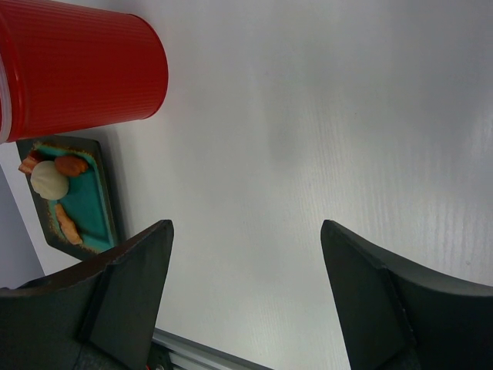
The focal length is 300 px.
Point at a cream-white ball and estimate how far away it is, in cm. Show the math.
Pixel: (50, 184)
Edge pixels: (35, 166), (62, 197)
Apparent size = sqrt((62 - 35)**2 + (197 - 166)**2) = 41 px
Physical size ~ 5.6 cm
Depth = focal length * physical size / apparent size = 300 * 5.6 / 41 = 41.0 cm
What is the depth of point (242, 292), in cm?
34.4
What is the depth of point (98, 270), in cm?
8.4
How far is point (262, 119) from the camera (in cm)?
26.3
